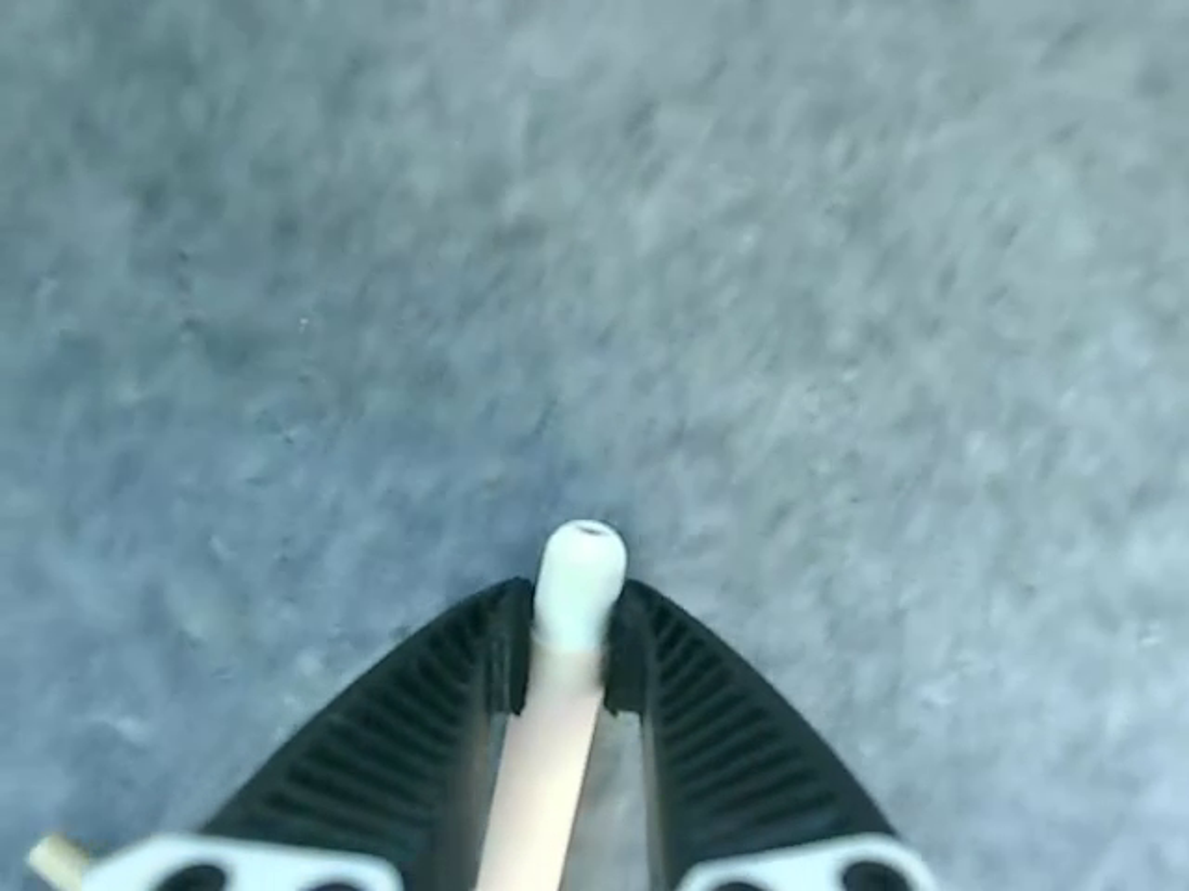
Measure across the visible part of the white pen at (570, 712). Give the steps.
Real span ≈ 1.0 cm
Opposite edges: (527, 703), (596, 718)
Span in the image = √((596 - 527)² + (718 - 703)²) = 71 px
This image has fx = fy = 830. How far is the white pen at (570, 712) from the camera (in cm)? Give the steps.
Depth = focal length × real span / span in the image = 830 × 1.0 / 71 = 11.7 cm
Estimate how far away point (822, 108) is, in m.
0.11
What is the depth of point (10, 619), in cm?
13.4
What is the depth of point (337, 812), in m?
0.08
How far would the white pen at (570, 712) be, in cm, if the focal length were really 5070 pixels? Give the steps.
Depth = focal length × real span / span in the image = 5070 × 1.0 / 71 = 71.4 cm
